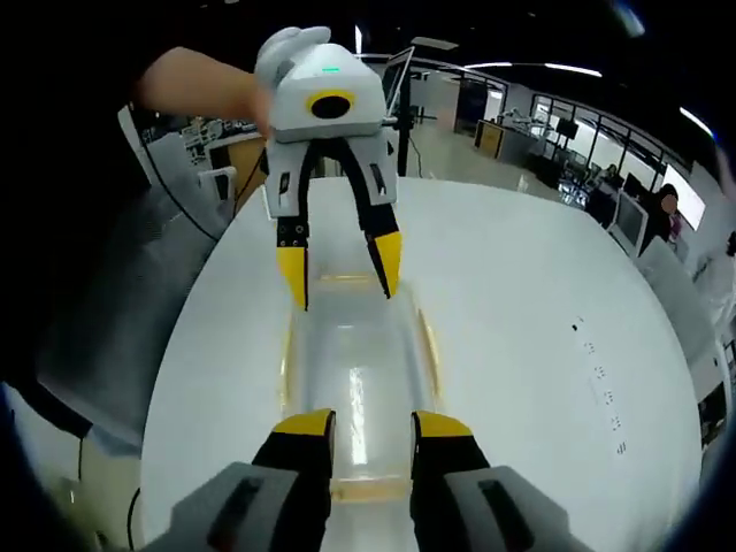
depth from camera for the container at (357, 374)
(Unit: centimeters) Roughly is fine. 24 cm
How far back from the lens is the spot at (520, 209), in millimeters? 533 mm
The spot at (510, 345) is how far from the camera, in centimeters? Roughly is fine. 26 cm
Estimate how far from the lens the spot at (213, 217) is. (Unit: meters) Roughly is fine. 0.41 m
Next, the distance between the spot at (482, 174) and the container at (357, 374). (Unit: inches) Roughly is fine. 143 in
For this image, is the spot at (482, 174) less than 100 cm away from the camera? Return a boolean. false
